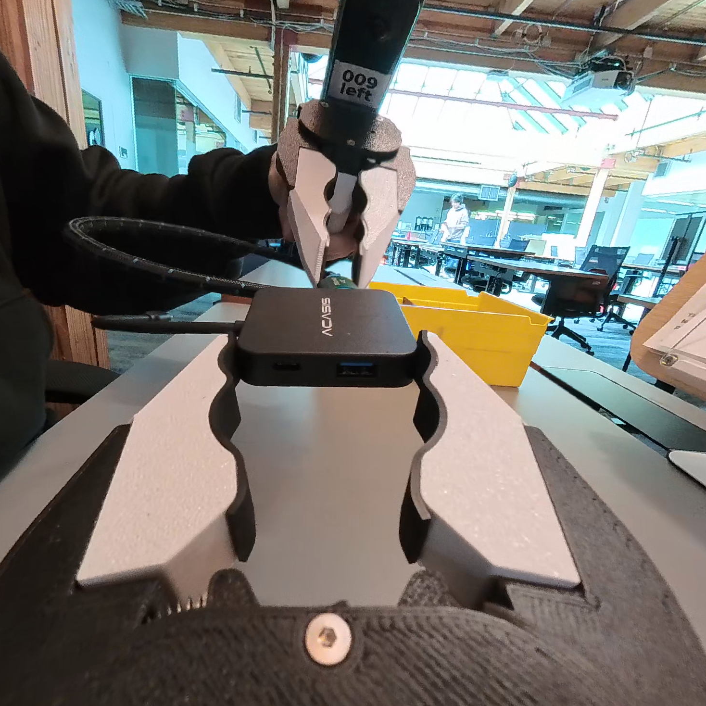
Question: How far away does the yellow bin located at (466, 321) sit from the point where this was shot?
Answer: 49.9 cm.

Question: Quick one: depth of the spot at (624, 697)?
Answer: 4.8 cm.

Question: I'm checking: the spot at (326, 407) further than 20 cm from the camera? Return a boolean.
Answer: True

Question: Could you estimate how much farther the spot at (364, 87) is from the camera than the spot at (447, 349)?
Answer: 15.4 cm.

Question: Where along the depth axis is the spot at (589, 432), counting from the camera?
Answer: 44.5 cm.

Question: What depth does the camera see the spot at (635, 515) at?
Answer: 30.9 cm.

